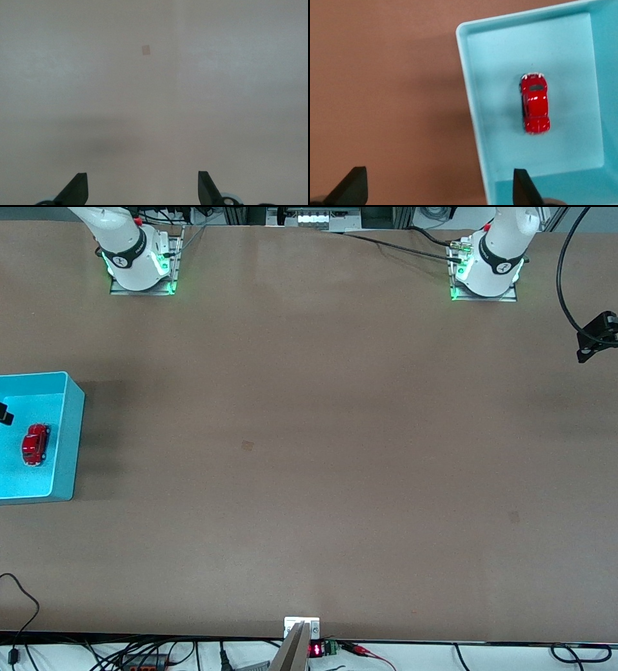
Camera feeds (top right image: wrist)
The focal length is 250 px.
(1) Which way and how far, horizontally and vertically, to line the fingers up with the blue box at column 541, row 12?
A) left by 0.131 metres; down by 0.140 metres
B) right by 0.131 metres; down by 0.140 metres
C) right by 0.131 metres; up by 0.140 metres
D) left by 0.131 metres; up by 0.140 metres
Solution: C
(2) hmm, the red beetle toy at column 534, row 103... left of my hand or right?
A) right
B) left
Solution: A
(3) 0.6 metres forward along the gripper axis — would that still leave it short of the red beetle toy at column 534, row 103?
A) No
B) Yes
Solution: A
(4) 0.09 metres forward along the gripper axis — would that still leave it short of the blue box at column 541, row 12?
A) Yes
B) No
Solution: A
